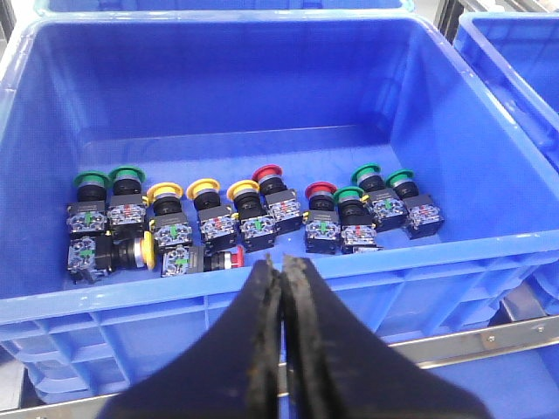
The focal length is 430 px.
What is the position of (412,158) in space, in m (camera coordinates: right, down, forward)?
(0.164, -0.039, 0.531)

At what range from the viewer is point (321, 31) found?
19.10 inches

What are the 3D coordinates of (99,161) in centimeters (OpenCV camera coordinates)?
(-21.8, -3.5, 51.9)

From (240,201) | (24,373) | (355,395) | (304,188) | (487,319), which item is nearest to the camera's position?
(355,395)

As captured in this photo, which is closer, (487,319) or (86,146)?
(487,319)

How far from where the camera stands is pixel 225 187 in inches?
20.15

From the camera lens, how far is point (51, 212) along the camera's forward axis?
0.397 meters

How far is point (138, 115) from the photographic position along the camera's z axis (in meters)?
0.523

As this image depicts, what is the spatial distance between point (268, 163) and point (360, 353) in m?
0.480

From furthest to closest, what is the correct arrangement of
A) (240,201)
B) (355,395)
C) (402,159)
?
(402,159), (240,201), (355,395)

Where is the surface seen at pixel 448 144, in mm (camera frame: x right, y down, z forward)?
(179, -49, 458)

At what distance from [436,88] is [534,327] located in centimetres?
25.8

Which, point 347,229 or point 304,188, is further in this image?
point 304,188

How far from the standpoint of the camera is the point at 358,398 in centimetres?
5.6

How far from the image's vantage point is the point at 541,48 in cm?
56.5

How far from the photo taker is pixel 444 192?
0.472 meters

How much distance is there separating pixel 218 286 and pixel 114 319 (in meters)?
0.067

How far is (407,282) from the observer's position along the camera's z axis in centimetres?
30.6

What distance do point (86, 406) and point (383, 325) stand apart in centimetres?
24.6

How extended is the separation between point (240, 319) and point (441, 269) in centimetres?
24.6

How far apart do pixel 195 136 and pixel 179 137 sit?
2.0cm

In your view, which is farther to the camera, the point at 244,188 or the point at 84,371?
the point at 244,188

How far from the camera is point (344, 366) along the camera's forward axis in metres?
0.065
